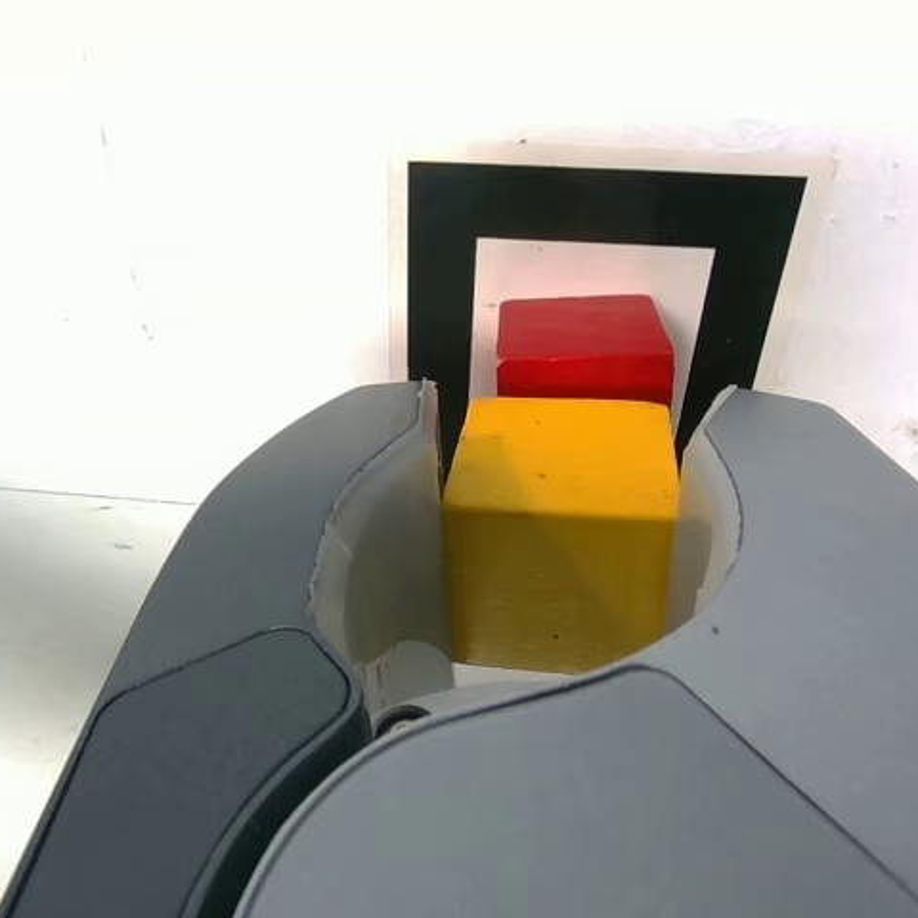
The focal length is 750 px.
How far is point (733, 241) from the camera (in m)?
0.189
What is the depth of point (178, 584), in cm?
8.3
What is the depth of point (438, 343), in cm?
21.0
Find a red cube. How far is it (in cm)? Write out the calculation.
Pixel: (570, 345)
Edges: (497, 341), (671, 351)
Size in pixels = sqrt((671 - 497)^2 + (351 - 341)^2) = 174 px
True size: about 3.9 cm
Distance from the camera = focal length * true size / size in pixels = 750 * 3.9 / 174 = 16.8 cm
